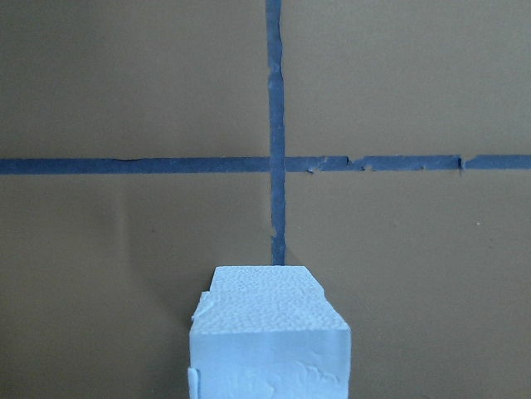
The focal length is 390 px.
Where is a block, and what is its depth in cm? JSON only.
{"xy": [270, 338], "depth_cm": 15.0}
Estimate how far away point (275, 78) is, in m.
0.25
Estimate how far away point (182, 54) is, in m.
0.24
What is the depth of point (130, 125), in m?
0.24
